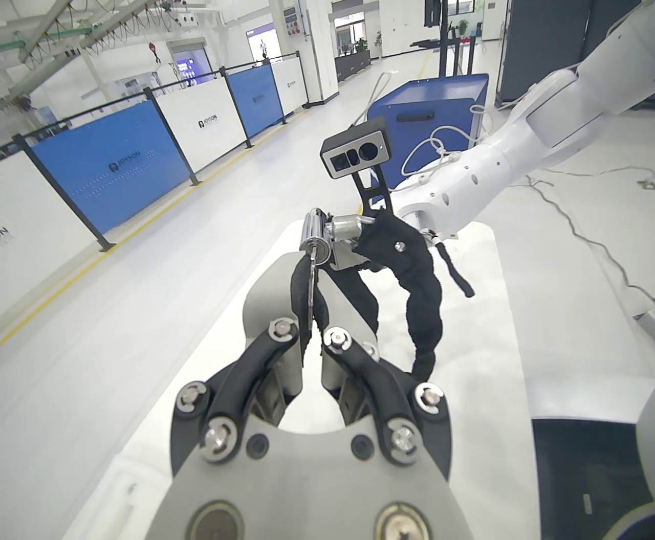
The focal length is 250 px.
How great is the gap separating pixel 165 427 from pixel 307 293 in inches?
18.35

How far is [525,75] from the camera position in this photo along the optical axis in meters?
2.57

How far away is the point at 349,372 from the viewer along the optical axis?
81 mm

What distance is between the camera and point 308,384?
0.42 m

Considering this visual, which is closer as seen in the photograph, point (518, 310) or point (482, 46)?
point (518, 310)

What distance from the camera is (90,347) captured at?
1499mm

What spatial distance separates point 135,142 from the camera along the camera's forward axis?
259.9cm

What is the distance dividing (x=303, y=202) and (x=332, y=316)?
2.31 meters

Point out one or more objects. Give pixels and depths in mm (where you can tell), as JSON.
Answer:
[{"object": "black sleeved cable", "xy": [427, 318]}, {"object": "flat key", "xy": [312, 286], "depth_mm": 121}, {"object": "silver cylinder lock", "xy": [321, 233], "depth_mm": 153}]

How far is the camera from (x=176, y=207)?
292.3 centimetres

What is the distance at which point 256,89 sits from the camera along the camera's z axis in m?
4.12

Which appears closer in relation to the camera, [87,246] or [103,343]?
[103,343]

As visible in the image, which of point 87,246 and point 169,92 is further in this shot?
point 169,92

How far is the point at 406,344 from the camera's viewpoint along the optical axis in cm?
43.6

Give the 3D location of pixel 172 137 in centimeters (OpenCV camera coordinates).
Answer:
(-176.8, -171.6, 298.8)

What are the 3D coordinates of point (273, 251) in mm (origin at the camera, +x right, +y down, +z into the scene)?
(-122, -68, 747)

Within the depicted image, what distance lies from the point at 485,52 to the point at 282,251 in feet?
19.22

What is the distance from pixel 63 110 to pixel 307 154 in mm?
4334
